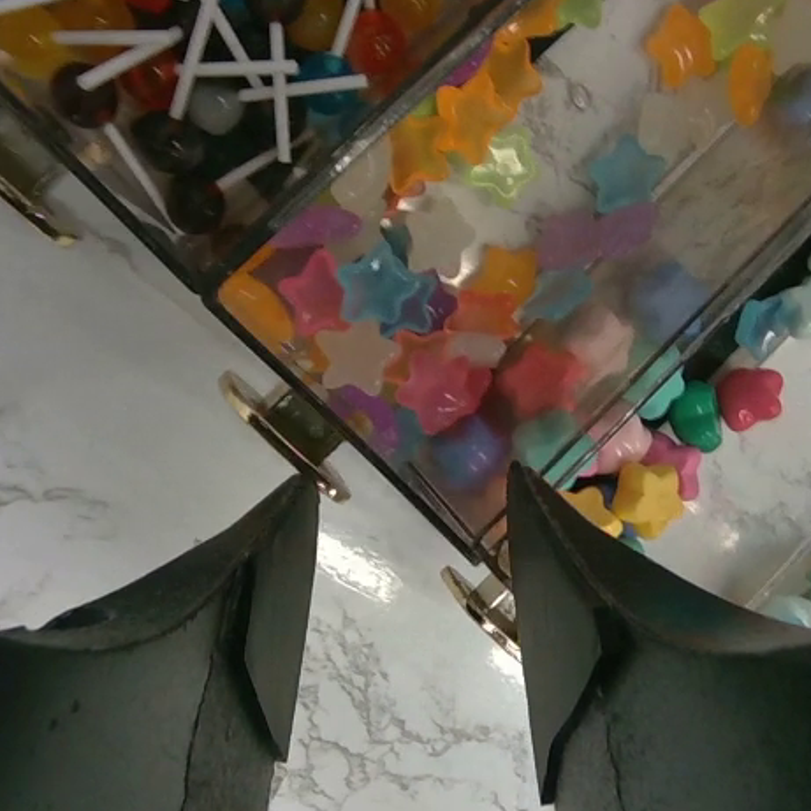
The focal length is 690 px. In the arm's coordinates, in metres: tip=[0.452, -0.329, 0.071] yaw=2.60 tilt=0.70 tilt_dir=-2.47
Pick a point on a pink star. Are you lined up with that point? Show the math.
Pink star: pixel (664, 449)
Spot straight below the gripper: (374, 440)
Offset right in the image ≈ 0.095 m
Offset up in the image ≈ -0.014 m
Image right, in the arm's axes = (cos(yaw), sin(yaw)) = (cos(2.60), sin(2.60)) = (-0.857, 0.516)
Image up, in the arm's axes = (-sin(yaw), cos(yaw)) = (-0.516, -0.857)
Move = offset right × image right + offset up × image up = 0.095 × (-0.857, 0.516) + (-0.014) × (-0.516, -0.857) = (-0.074, 0.061) m
New position = tip + move = (0.452, -0.329) + (-0.074, 0.061) = (0.378, -0.268) m
Distance to move = √((-0.074)² + 0.061²) = 0.096 m
Lined up (within 0.02 m)? 0.096 ≥ 0.02, so no
